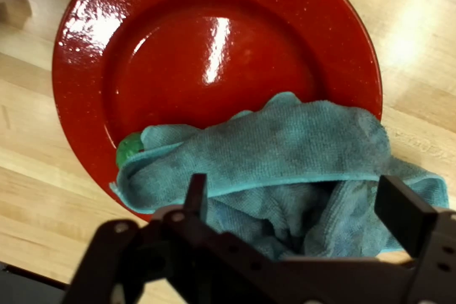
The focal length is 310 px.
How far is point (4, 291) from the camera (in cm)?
194.6
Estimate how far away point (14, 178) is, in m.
0.341
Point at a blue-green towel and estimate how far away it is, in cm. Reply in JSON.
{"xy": [261, 148], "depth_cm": 20.8}
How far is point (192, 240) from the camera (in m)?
0.098
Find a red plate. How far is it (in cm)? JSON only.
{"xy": [214, 47], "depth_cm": 23.7}
